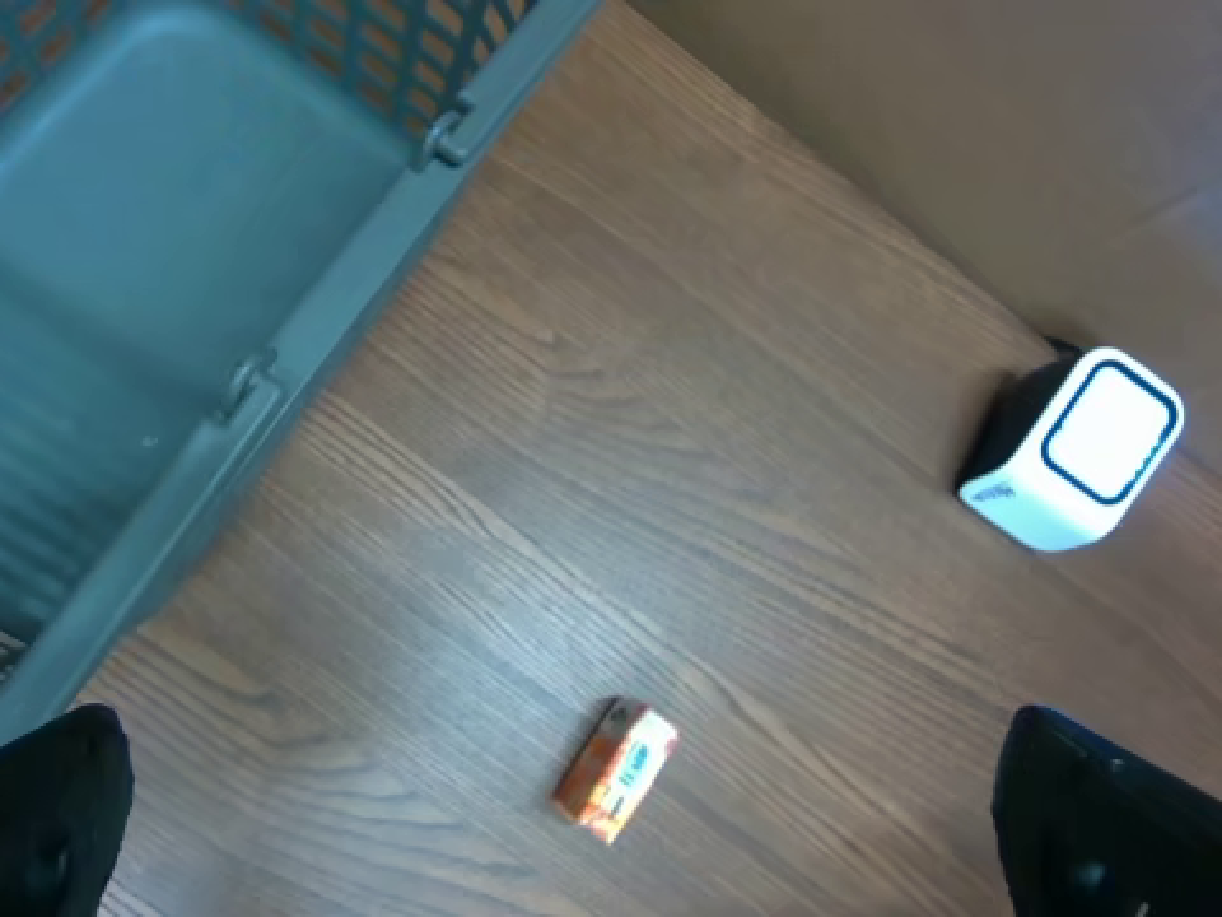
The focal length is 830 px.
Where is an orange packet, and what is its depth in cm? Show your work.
Pixel: (622, 760)
Opposite edges: (580, 823), (652, 712)
Size in pixels = √((652 - 580)² + (823 - 712)²) = 132 px
Actual size ≈ 7.3 cm
Distance = focal length × actual size / size in pixels = 830 × 7.3 / 132 = 45.9 cm
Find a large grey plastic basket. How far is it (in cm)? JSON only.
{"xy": [151, 179], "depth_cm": 50.0}
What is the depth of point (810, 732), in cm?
54.5
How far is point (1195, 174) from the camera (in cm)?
49.9
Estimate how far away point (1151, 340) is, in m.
0.605
